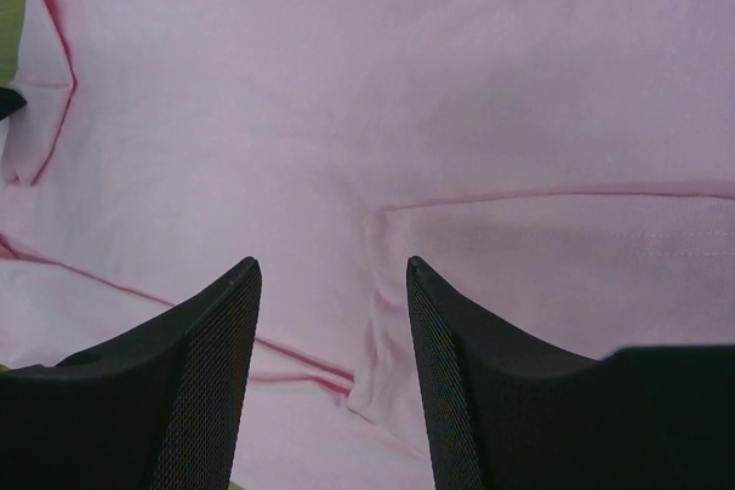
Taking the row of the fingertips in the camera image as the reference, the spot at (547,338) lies below it.
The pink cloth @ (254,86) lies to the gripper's left.
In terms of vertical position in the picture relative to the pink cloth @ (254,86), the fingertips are further down.
